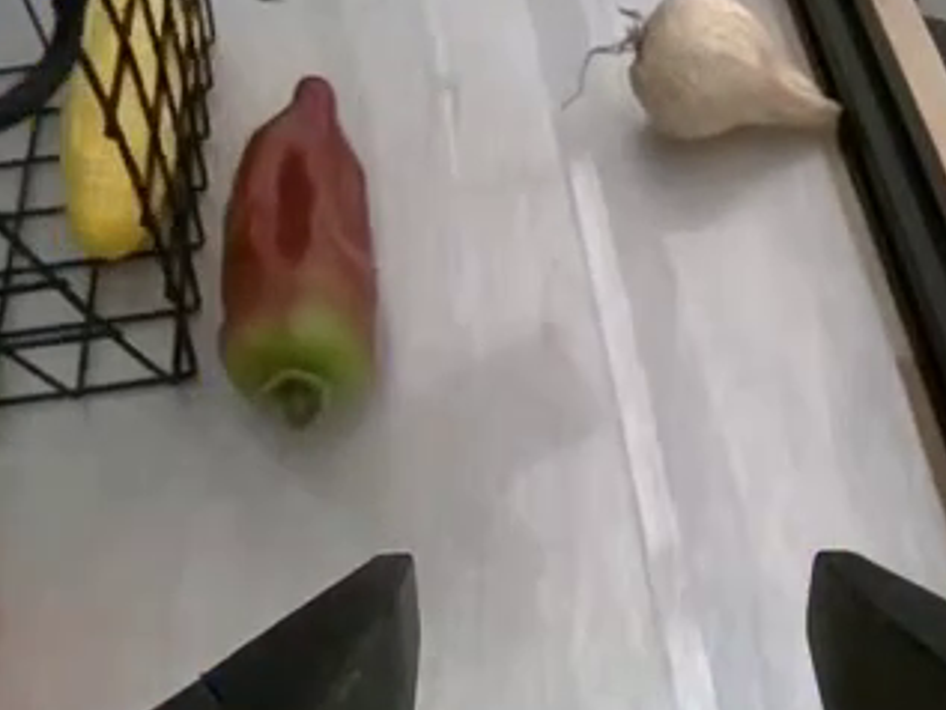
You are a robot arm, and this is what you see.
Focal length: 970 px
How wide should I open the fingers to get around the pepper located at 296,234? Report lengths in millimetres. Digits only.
41

